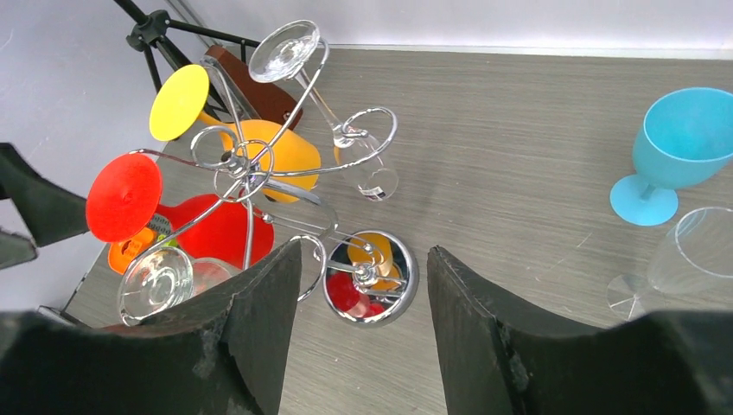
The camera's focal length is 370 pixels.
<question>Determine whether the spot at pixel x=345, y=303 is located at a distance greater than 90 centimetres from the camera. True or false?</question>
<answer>False</answer>
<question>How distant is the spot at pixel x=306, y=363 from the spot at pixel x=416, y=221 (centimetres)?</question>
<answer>26.6 centimetres</answer>
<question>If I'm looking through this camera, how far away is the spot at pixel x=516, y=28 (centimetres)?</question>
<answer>64.1 centimetres</answer>
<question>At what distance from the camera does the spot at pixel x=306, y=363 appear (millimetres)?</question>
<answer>542 millimetres</answer>
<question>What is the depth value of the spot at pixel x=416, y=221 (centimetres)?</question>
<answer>58.2 centimetres</answer>
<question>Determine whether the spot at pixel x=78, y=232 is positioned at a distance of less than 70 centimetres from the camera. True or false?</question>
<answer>True</answer>
